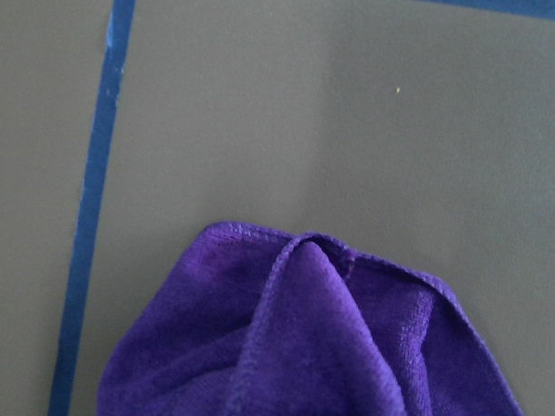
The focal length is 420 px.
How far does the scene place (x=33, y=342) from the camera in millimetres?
200

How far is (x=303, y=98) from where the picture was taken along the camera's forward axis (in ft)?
0.603

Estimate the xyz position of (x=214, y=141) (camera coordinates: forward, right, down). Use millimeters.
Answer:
(188, -28, -29)

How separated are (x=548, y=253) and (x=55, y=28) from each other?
23.9 cm

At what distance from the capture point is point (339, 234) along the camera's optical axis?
18.6cm

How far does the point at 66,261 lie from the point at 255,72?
0.122m

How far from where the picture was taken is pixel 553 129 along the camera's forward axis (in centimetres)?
17.5

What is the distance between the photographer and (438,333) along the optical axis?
179mm

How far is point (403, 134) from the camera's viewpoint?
0.181 meters

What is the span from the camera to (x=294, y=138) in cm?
18.5

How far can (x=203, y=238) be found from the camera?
18.4 centimetres

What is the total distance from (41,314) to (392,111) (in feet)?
0.607

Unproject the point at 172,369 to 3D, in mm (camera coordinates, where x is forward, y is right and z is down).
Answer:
(176, -44, 67)

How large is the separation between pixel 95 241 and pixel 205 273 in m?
0.056

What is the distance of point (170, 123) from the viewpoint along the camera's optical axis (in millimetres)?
189

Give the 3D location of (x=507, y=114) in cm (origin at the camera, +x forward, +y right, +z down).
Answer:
(17.7, 9.8, -4.0)

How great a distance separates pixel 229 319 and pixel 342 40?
0.130 metres
